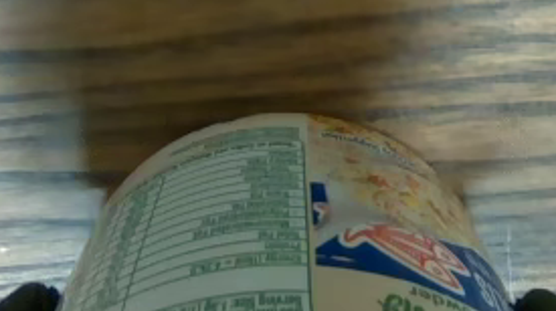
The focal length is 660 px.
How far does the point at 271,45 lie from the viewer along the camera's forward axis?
0.10 m

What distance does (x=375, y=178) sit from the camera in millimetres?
92

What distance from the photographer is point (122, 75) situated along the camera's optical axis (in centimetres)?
10.4

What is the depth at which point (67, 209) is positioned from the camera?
116mm

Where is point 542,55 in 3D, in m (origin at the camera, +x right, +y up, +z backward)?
(0.042, 0.016, -0.102)

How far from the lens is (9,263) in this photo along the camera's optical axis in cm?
12.2

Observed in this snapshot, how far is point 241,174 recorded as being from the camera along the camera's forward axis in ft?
0.30

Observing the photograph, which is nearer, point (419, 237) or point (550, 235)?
point (419, 237)

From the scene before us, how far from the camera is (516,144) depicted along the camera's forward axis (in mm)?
110

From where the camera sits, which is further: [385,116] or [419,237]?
[385,116]

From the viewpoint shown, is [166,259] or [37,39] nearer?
[166,259]

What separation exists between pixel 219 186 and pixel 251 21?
2.7 centimetres

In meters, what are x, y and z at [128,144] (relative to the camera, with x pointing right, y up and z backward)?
(-0.025, 0.002, -0.110)

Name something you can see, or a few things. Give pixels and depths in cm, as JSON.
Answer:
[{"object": "upright cup", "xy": [284, 257], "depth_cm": 7.5}]

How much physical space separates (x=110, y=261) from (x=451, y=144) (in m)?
0.06

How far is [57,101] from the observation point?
106 mm

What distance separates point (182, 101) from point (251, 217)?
0.03 m

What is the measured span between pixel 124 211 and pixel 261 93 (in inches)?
1.11
